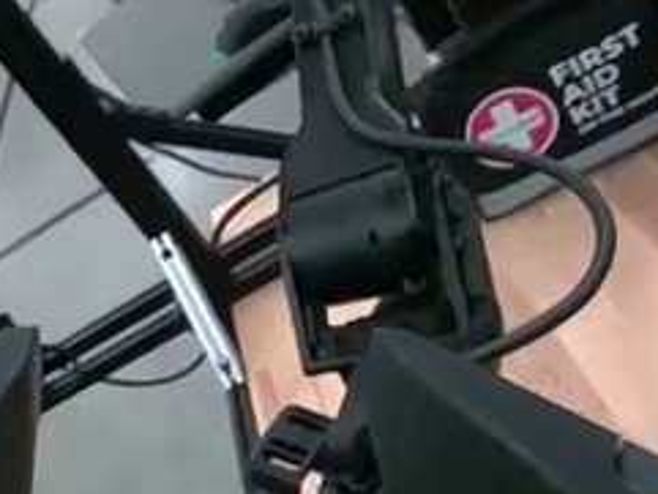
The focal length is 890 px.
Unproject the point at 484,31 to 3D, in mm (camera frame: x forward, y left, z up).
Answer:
(718, -114, 167)

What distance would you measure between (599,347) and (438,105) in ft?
0.70

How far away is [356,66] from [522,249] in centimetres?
37.0

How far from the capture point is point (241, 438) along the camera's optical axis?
29.43 inches

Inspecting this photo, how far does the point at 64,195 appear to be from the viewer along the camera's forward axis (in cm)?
355.2

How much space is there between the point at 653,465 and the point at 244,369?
2.443 feet

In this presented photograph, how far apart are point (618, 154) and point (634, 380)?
215 millimetres

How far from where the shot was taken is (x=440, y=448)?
92mm

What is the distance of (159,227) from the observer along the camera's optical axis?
0.83 m

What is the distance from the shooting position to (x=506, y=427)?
8.3 centimetres

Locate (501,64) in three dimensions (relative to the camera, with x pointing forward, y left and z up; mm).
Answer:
(707, -123, 139)

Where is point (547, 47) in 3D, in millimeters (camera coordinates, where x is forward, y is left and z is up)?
(701, -155, 148)

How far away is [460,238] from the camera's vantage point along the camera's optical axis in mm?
390

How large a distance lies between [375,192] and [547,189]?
0.42m

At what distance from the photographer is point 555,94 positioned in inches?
28.30

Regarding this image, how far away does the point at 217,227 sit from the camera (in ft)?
3.19

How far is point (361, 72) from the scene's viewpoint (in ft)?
1.35

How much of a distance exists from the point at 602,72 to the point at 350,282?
1.323 ft
